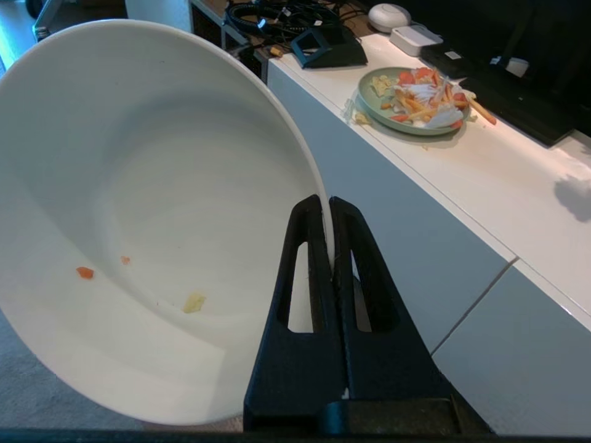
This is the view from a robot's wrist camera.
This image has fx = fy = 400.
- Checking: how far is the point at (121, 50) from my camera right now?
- I'd estimate 4.8 in.
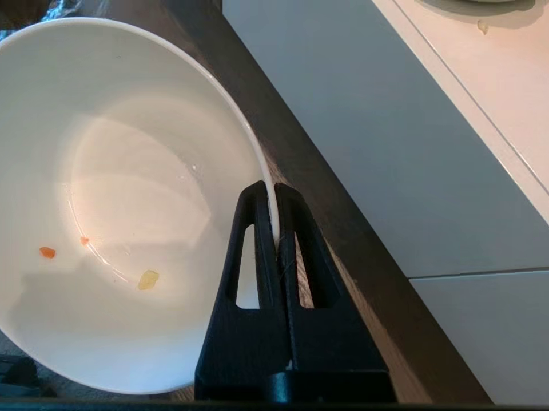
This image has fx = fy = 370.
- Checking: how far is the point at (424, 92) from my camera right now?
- I'd estimate 15.1 in.
